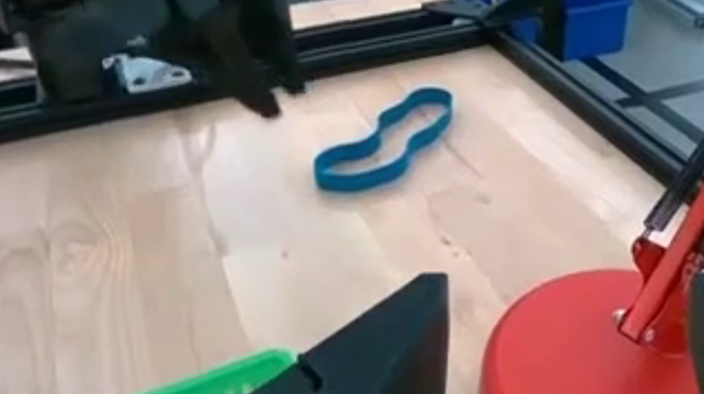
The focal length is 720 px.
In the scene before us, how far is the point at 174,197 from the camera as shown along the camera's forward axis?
529mm

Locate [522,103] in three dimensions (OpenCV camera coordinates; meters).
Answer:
(0.146, -0.080, 0.600)

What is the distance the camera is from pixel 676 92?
87.54 inches

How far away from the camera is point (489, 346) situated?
0.363 metres

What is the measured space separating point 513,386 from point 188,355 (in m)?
0.177

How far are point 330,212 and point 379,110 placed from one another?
14.0 centimetres

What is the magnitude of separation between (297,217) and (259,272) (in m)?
0.055

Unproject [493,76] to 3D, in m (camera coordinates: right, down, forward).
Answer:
(0.129, -0.110, 0.641)

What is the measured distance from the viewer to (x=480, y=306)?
41.5 cm

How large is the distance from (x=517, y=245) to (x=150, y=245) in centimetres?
23.3

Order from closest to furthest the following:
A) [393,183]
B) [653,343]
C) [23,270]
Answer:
[653,343]
[23,270]
[393,183]

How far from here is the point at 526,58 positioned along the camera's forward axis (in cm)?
63.9

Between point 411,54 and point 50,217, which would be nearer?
point 50,217

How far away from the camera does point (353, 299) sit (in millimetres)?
430

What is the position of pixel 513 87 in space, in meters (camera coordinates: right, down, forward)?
(0.144, -0.097, 0.623)

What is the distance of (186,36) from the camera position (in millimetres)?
366

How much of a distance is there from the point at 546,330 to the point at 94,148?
386 millimetres

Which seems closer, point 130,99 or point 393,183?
point 393,183

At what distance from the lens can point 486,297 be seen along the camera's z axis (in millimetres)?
419

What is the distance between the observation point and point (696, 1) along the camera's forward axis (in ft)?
9.292

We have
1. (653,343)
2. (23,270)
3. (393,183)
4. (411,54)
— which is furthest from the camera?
(411,54)

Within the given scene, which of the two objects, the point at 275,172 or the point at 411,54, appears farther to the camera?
the point at 411,54

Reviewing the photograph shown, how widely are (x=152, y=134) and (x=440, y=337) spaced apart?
0.538 meters
